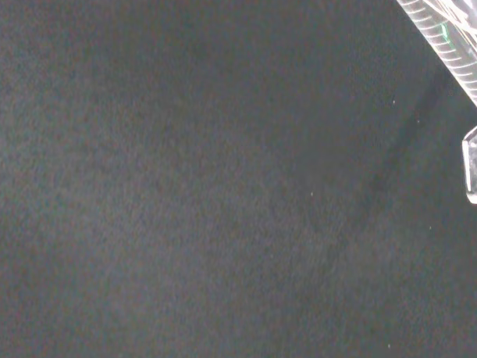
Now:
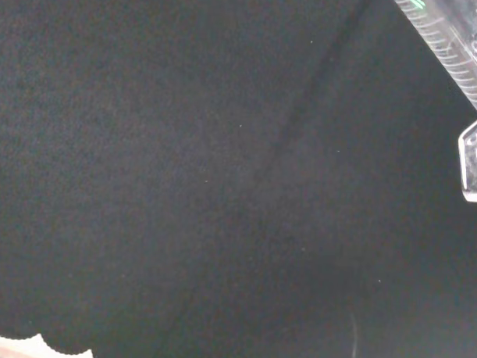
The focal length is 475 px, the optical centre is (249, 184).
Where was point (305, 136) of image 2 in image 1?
[387, 207]
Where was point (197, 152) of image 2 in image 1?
[263, 222]
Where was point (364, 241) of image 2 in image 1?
[467, 340]
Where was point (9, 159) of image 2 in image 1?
[70, 226]
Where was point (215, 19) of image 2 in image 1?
[284, 81]
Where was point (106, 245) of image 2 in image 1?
[161, 323]
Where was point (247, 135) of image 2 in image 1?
[319, 205]
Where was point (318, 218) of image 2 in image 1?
[407, 307]
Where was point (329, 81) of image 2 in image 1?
[413, 145]
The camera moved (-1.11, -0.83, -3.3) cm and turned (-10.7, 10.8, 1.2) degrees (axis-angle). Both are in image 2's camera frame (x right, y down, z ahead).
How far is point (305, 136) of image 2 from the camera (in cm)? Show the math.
Same point in image 1: (387, 207)
Lens distortion: small
With the camera's turn undone = (387, 207) rotated by (10.7, -10.8, -1.2) degrees = (294, 116)
Parallax in y = 116 − 136 = -20 px
Pixels from centre = 116 − 184 = -68 px
Depth = (focal length × move down − pixels from centre × move ahead) ÷ parallax = (475 × (-0.83) − (-68) × (-3.3)) ÷ (-20) = (-394.25 − 224.4) ÷ (-20) = -618.65 ÷ (-20) = 30.9 cm
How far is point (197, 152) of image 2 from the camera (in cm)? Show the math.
Same point in image 1: (263, 222)
Lens distortion: small
With the camera's turn undone = (263, 222) rotated by (10.7, -10.8, -1.2) degrees = (172, 133)
Parallax in x = 172 − 197 = -25 px
Pixels from centre = 172 − 249 = -77 px
Depth = (focal length × move right − pixels from centre × move ahead) ÷ parallax = (475 × (-1.11) − (-77) × (-3.3)) ÷ (-25) = (-527.25 − 254.1) ÷ (-25) = -781.35 ÷ (-25) = 31.3 cm
